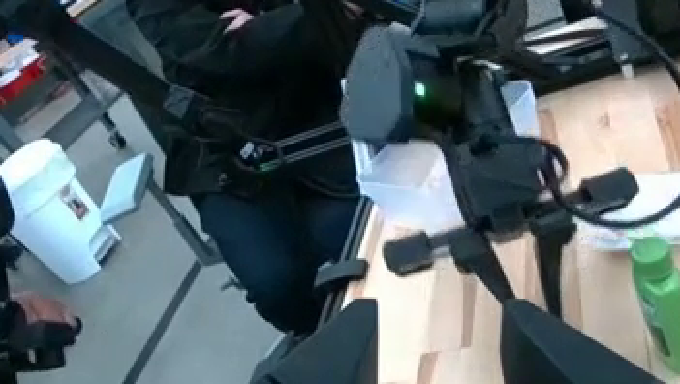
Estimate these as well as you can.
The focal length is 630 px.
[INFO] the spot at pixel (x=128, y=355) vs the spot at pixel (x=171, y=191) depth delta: 3.0 ft
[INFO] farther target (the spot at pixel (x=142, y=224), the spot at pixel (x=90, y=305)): The spot at pixel (x=142, y=224)
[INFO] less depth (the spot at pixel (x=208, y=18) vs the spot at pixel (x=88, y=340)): The spot at pixel (x=208, y=18)
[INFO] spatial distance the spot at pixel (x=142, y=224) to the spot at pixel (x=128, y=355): 3.6 ft
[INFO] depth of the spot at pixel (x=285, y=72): 4.5 ft
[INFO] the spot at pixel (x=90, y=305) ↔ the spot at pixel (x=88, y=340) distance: 1.0 ft
